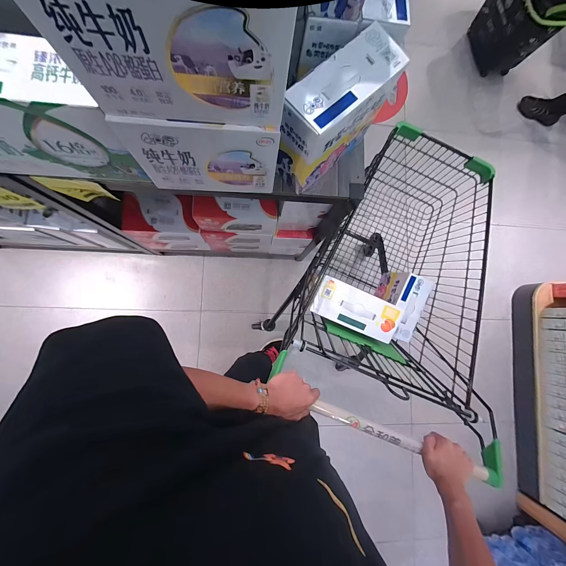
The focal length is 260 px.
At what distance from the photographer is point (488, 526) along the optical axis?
4.442 feet

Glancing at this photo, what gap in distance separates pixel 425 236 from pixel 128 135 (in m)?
1.01

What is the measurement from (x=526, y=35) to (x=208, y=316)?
223.2 centimetres

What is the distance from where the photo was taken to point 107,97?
13.69 inches

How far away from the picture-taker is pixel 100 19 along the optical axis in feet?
0.83

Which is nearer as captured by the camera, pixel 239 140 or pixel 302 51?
pixel 239 140

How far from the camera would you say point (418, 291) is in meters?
0.84

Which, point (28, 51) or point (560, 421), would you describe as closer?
point (28, 51)

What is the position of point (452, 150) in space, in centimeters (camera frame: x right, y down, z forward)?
(52.2, -40.7, 78.9)

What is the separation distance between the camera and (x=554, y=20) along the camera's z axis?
128.9 centimetres

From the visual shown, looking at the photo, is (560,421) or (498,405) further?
(498,405)

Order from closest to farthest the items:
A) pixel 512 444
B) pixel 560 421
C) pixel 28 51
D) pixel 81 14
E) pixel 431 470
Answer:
1. pixel 81 14
2. pixel 28 51
3. pixel 431 470
4. pixel 560 421
5. pixel 512 444

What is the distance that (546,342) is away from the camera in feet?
4.26

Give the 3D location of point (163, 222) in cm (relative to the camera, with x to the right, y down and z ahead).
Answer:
(-44.6, -22.4, 95.2)

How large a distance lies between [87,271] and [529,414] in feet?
7.94

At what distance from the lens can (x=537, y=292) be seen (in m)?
1.36

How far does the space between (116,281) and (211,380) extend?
4.026 ft

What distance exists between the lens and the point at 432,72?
1611 mm

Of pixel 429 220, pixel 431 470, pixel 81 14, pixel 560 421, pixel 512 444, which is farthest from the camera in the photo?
pixel 512 444

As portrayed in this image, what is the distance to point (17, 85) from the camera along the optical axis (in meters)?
0.37

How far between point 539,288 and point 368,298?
1.27m

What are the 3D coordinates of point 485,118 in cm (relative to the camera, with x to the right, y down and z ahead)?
(130.0, -105.7, 164.5)

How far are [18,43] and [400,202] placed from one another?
108.1 cm
